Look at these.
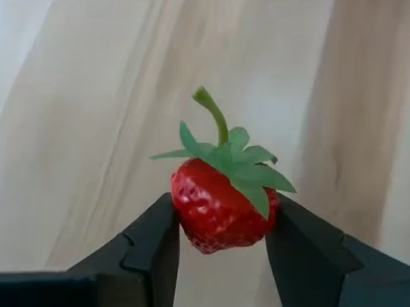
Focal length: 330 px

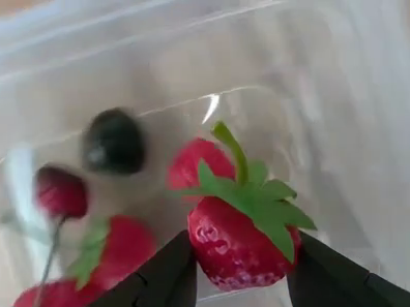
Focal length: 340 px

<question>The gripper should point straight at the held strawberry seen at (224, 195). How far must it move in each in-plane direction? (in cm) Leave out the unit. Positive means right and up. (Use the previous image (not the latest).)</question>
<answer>[-0.3, +1.5]</answer>
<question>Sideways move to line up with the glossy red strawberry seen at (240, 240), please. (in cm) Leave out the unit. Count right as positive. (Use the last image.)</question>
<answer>-0.4</answer>
